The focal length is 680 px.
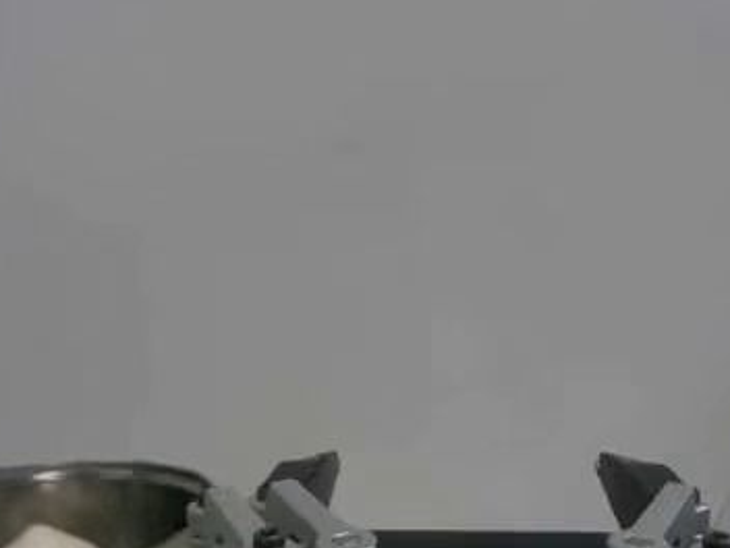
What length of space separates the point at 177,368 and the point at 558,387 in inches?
14.25

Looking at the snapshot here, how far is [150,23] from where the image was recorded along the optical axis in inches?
27.17

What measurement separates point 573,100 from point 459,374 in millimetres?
248

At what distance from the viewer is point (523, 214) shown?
1.849 feet

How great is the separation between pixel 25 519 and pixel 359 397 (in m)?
0.27

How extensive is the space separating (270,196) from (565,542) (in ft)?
1.71

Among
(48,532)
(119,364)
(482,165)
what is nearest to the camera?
(48,532)

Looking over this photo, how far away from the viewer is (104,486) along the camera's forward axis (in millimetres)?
481

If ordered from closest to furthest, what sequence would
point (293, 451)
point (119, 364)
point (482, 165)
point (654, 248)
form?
point (654, 248) → point (482, 165) → point (293, 451) → point (119, 364)

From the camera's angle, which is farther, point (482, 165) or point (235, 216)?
point (235, 216)

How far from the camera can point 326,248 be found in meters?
0.62

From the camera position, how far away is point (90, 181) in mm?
709

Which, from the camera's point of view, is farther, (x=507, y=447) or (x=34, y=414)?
(x=34, y=414)

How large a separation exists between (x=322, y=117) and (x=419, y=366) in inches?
9.45

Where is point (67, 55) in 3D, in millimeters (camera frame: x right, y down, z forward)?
(-294, -217, 721)

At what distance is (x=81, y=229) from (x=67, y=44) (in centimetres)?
18.5

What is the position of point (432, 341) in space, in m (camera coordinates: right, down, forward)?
(0.060, 0.059, 0.589)

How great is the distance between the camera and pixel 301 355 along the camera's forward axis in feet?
2.07

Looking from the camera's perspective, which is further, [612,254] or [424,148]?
[424,148]

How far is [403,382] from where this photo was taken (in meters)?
0.60

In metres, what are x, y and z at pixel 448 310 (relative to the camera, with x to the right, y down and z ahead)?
(0.074, 0.032, 0.584)

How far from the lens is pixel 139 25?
2.278 feet

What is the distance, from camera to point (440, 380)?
58.6 centimetres
